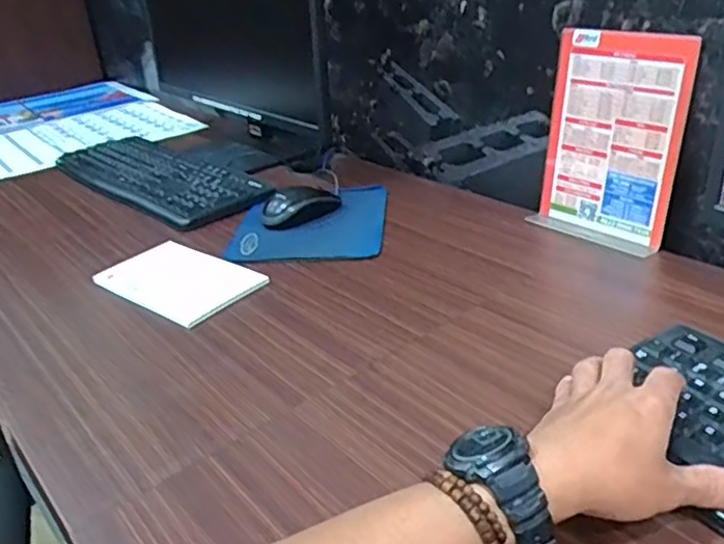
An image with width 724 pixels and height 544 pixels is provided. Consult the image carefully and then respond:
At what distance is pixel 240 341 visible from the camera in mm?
631

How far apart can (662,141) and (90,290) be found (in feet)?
2.053

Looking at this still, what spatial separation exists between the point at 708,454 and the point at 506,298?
0.856 feet

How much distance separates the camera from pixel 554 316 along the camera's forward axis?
630 mm

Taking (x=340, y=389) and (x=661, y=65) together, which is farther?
(x=661, y=65)

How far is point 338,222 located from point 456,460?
0.526m

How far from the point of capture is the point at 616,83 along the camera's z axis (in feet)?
2.300

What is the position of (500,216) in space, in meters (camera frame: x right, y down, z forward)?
(0.172, -0.069, 0.832)

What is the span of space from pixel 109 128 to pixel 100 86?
0.371 m

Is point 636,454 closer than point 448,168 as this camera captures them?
Yes

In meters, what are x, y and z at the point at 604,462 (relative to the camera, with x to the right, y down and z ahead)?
(0.125, 0.098, 0.345)

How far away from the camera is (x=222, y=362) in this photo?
60.4 cm

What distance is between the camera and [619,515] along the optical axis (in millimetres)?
358

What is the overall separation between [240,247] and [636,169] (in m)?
0.440

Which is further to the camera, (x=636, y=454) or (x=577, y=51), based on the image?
(x=577, y=51)

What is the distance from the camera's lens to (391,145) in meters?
1.040

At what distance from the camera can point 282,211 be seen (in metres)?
0.816

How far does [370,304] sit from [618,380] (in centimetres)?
28.5

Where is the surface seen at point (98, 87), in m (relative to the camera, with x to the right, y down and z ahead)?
(-0.670, -0.467, 1.702)

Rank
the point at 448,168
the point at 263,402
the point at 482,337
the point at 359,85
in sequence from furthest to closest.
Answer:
the point at 359,85 > the point at 448,168 > the point at 482,337 > the point at 263,402

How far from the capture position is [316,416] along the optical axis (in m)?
0.516

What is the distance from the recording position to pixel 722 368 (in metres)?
0.488

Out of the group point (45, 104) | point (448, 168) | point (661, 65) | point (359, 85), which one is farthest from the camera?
point (45, 104)
